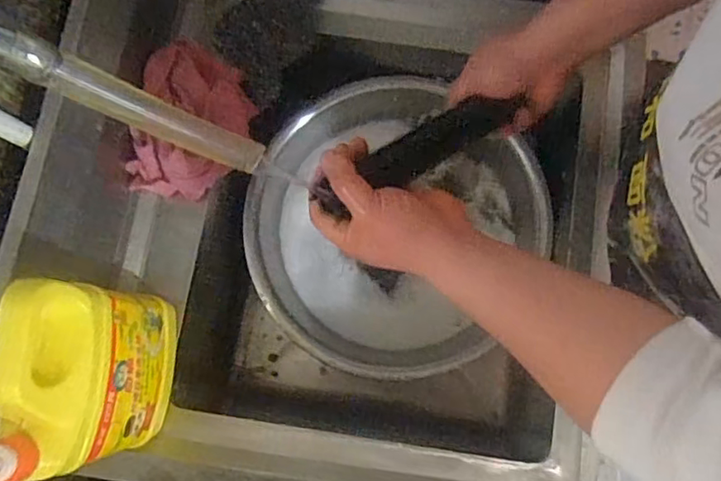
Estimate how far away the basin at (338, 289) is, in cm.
77.4
